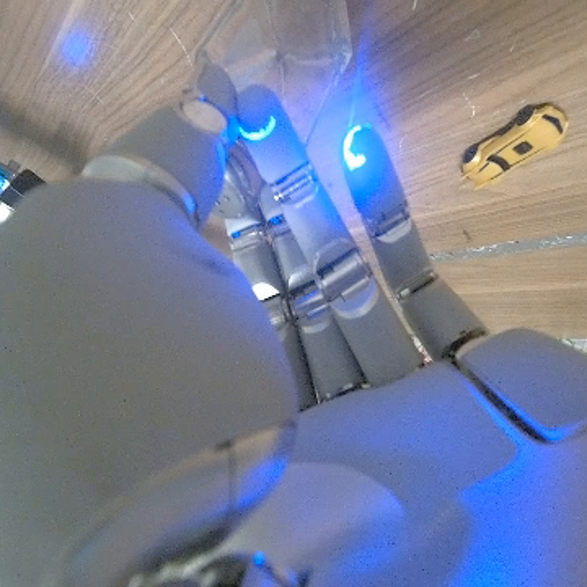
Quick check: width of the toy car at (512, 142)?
1.1 inches

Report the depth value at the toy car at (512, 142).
9.5 inches

